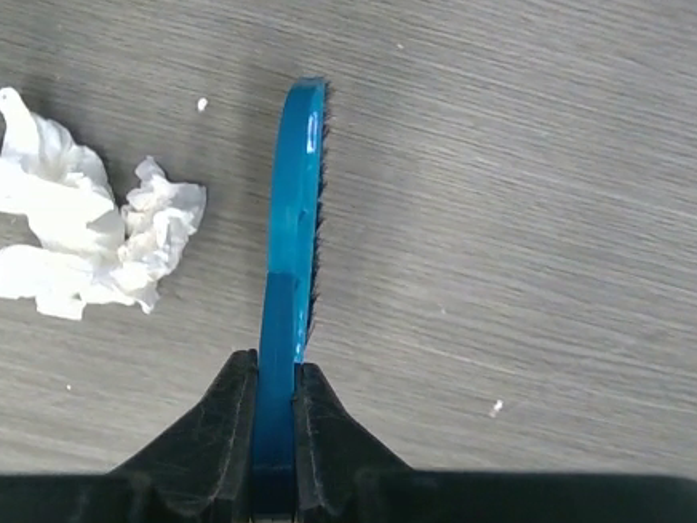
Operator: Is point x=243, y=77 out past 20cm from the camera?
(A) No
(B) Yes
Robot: B
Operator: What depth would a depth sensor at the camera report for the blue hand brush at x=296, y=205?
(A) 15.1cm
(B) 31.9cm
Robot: A
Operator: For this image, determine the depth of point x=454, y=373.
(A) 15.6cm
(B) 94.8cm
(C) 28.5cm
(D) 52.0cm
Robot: C
